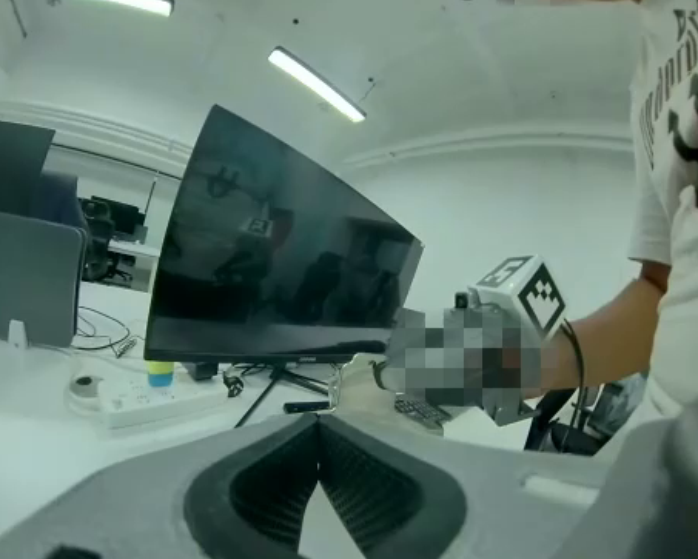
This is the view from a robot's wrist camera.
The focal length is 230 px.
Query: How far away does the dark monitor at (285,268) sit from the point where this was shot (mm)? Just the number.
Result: 383
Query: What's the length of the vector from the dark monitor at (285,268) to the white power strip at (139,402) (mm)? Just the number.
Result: 324
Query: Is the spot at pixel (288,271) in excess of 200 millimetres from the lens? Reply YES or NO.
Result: YES.
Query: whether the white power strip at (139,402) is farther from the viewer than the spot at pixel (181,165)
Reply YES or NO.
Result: NO.
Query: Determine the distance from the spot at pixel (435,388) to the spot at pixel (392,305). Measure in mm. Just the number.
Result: 467
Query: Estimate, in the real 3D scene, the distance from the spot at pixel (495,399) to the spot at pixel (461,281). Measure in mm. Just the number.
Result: 2431
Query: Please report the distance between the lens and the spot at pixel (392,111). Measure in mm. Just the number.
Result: 2775
